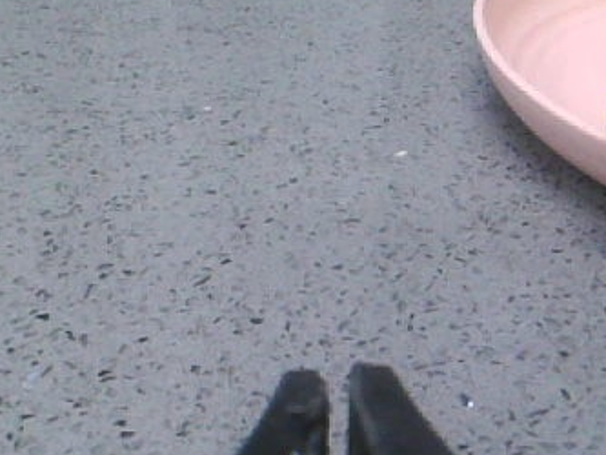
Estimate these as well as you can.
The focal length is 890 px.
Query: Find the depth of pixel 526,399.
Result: 17.9 centimeters
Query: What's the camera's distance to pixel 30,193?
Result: 23.5 centimeters
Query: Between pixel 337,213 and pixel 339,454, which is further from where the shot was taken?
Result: pixel 337,213
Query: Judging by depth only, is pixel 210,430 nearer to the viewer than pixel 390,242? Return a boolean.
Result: true
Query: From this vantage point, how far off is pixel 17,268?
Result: 21.0 centimeters
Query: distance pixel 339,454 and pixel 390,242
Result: 11.9 centimeters
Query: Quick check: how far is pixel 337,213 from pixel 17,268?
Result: 7.8 centimeters
